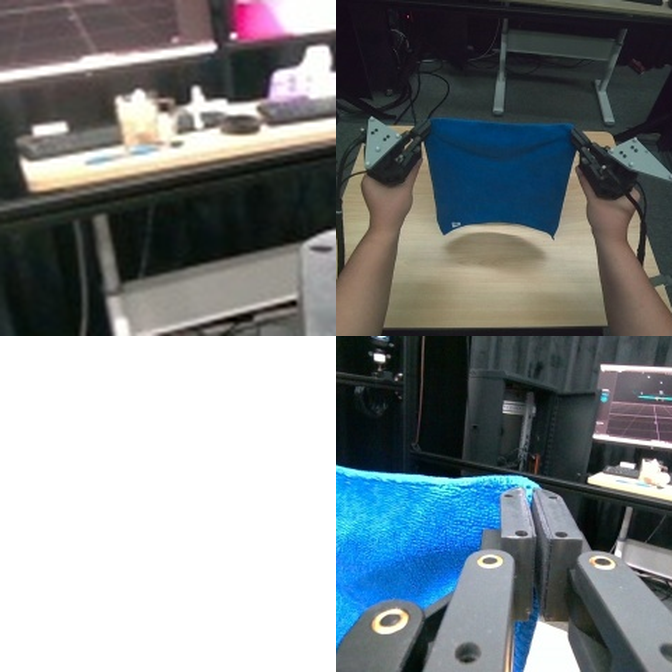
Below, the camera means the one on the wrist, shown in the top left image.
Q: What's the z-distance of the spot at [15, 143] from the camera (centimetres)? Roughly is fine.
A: About 192cm.
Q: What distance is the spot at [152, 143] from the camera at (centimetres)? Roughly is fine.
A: About 133cm.
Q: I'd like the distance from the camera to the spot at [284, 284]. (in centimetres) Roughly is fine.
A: About 179cm.
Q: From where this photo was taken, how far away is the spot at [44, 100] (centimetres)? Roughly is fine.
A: About 186cm.
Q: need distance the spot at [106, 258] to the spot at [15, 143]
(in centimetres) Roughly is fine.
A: About 46cm.
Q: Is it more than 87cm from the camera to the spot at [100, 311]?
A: Yep.
